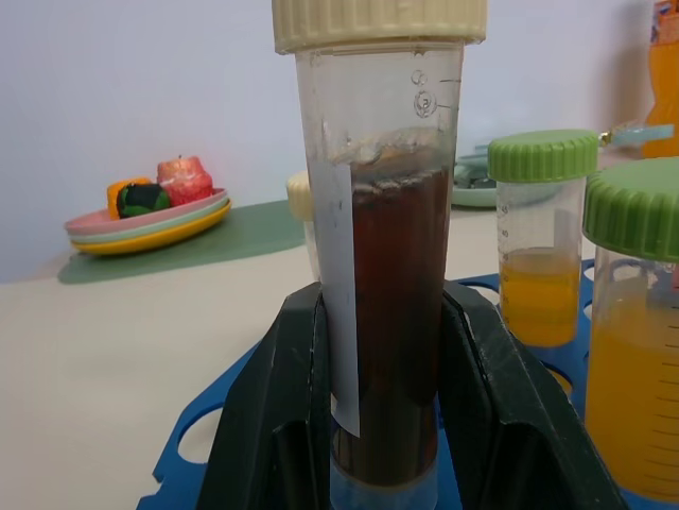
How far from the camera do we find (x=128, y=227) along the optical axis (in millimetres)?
444

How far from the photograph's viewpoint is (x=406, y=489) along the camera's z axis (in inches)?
3.55

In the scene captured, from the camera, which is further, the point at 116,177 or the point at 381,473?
the point at 116,177

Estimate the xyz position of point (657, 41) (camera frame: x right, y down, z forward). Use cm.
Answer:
(37.1, -25.2, 49.1)

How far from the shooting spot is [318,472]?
6.3 cm

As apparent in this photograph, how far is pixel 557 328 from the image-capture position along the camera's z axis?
0.512ft

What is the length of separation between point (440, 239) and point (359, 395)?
3.4 centimetres

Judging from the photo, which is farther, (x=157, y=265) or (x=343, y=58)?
(x=157, y=265)

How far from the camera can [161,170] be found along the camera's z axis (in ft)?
1.764

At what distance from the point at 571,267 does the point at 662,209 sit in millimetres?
80

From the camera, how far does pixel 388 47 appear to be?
6.1 cm

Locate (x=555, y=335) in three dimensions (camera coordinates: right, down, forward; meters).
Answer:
(0.080, 0.030, 0.157)

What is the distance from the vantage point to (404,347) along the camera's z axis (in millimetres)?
76

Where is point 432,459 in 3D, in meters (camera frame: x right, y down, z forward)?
(0.020, 0.045, 0.093)

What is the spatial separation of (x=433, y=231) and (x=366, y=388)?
32mm

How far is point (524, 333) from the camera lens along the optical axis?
6.31 inches

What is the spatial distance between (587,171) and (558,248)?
28 mm

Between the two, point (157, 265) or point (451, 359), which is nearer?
point (451, 359)

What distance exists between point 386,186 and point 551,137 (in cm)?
9.3

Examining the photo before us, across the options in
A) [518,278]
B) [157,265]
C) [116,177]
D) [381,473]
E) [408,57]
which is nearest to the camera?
[408,57]

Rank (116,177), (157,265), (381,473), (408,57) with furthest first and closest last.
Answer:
(116,177), (157,265), (381,473), (408,57)

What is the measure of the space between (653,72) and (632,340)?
0.580m

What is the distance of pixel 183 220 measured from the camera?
0.465 metres
